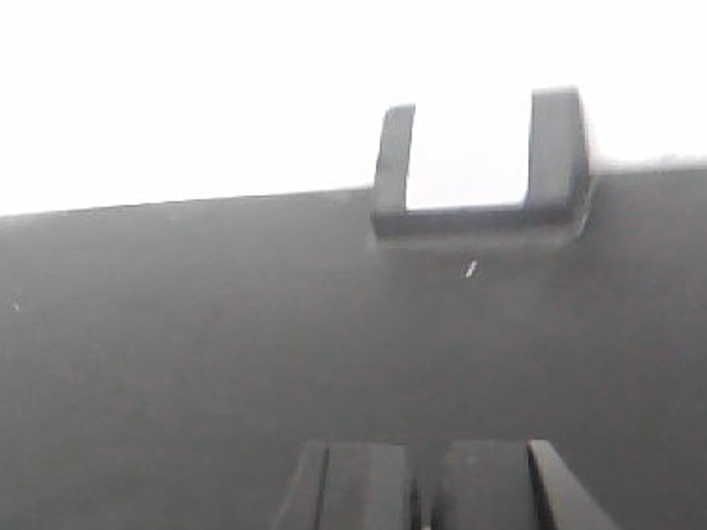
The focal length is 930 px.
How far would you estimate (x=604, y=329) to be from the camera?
20.66 inches

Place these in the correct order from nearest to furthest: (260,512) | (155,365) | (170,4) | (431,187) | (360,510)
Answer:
(360,510), (260,512), (155,365), (431,187), (170,4)

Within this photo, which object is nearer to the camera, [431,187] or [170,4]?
[431,187]

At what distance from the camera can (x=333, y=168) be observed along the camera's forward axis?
76.6 centimetres

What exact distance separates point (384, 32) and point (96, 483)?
371 mm

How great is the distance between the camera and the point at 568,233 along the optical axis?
620 millimetres

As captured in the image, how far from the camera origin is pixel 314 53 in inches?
28.04

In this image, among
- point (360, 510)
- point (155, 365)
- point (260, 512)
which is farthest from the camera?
point (155, 365)

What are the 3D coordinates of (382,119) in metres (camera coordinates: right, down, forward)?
(0.023, -0.114, 0.725)

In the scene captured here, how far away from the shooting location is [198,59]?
749 mm

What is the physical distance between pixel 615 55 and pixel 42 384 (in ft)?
1.465

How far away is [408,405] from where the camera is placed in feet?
1.677

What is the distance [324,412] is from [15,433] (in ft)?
0.656

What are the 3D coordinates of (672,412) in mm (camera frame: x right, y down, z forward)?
(159, 74, 454)

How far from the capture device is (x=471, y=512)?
0.102m

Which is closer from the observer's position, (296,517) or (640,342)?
(296,517)

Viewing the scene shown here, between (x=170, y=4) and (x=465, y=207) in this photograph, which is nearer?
(x=465, y=207)

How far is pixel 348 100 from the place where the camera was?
725 millimetres

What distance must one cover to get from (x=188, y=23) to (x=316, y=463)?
0.667 metres

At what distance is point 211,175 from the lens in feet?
2.662

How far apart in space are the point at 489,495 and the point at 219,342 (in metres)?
0.523

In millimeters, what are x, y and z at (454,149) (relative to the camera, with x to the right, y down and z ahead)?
(72, -83, 661)

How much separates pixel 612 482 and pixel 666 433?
0.134 feet
